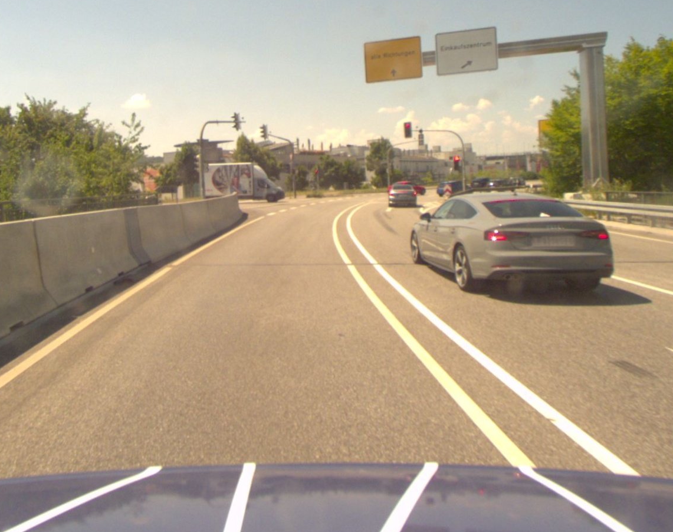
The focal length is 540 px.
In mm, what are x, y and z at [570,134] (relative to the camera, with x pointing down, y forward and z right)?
(-6937, 29267, 11664)

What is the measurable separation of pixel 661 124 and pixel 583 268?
2466 centimetres

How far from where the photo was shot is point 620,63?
1092 inches

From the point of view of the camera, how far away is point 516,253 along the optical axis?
21.1 feet

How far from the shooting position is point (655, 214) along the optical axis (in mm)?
16805

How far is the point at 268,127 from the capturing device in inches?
1776

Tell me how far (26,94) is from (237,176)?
18.7m

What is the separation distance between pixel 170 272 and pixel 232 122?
28.9 metres

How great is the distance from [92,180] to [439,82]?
1679cm

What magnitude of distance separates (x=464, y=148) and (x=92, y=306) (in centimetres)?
4119

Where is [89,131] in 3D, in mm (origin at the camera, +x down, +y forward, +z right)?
(-7209, 26585, -13397)

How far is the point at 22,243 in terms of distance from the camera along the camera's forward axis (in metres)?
5.89

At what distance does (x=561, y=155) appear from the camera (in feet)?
106

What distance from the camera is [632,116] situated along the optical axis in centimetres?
2679

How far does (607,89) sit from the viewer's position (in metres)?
25.1

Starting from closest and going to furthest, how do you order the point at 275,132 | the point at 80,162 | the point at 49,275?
the point at 49,275
the point at 80,162
the point at 275,132

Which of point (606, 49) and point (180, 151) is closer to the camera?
point (606, 49)

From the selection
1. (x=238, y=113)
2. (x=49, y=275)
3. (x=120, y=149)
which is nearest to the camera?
(x=49, y=275)

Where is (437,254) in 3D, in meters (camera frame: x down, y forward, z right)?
(-0.23, 9.33, 1.56)

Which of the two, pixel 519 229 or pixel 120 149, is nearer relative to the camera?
pixel 519 229

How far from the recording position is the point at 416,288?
27.8 feet

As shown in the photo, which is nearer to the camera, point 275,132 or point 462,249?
point 462,249

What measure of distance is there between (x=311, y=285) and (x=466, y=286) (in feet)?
7.81
